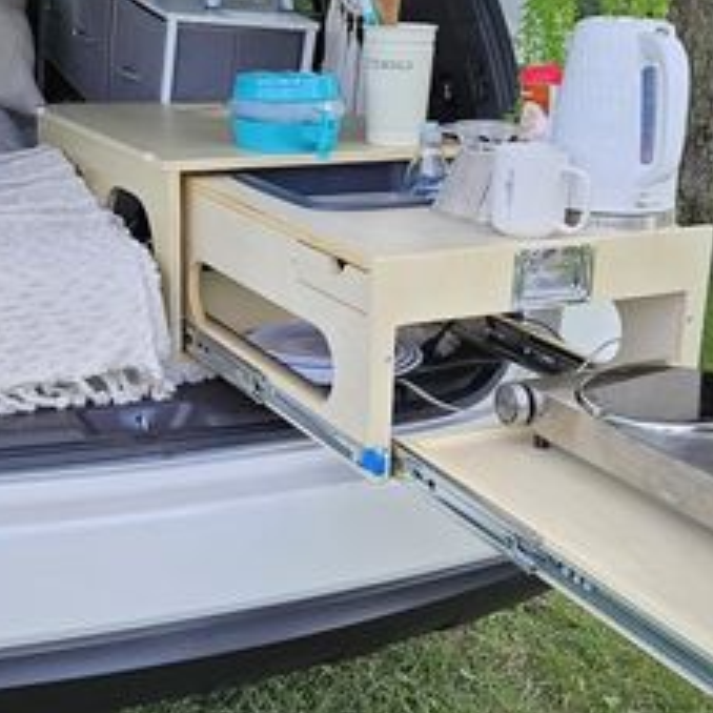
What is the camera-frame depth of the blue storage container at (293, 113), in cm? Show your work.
Edges: (230, 113), (342, 113)
True size across the view ~ 14.0 cm
Size in pixels = 342 - 230 = 112 px
Focal length ~ 1400 px
Depth = focal length * true size / size in pixels = 1400 * 14.0 / 112 = 175.0 cm
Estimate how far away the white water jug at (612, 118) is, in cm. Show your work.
Edges: (620, 17), (620, 220)
True size across the view ~ 20.9 cm
Size in pixels = 220 - 17 = 203 px
Depth = focal length * true size / size in pixels = 1400 * 20.9 / 203 = 144.1 cm
